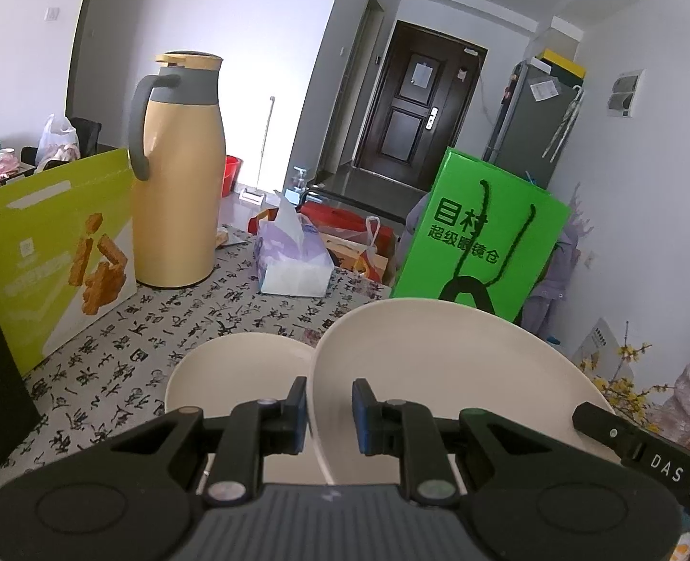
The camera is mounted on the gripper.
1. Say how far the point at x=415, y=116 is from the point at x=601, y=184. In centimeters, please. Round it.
327
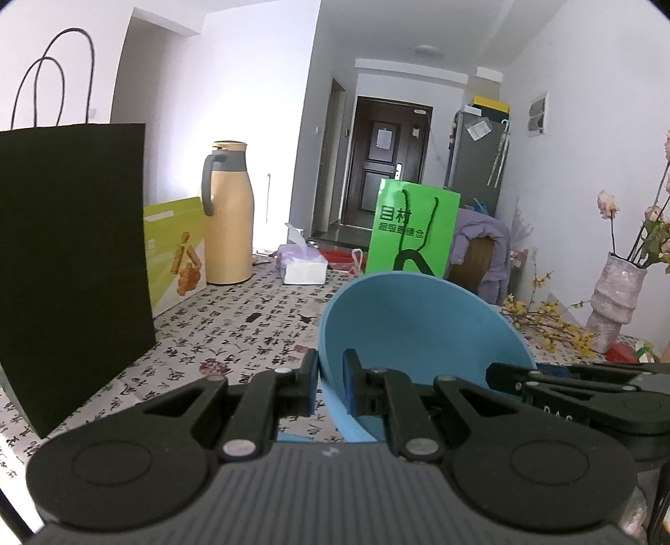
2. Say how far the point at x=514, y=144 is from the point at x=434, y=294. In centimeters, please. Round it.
321
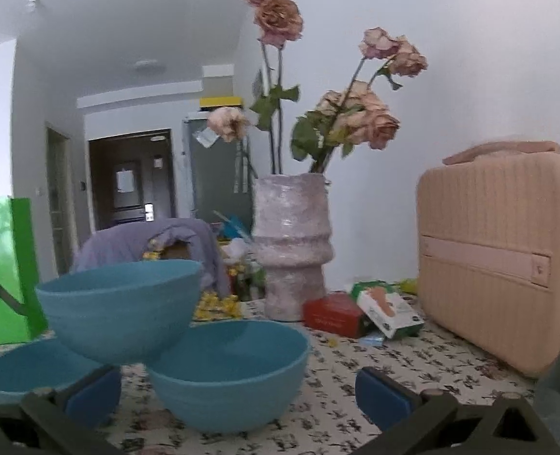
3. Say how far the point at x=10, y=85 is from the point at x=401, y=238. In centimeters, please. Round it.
331
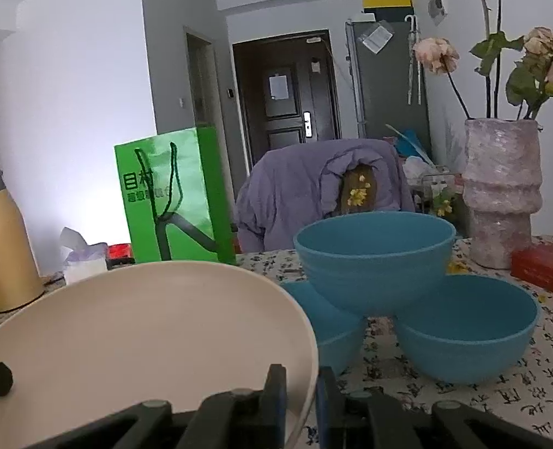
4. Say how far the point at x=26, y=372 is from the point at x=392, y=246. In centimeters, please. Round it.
38
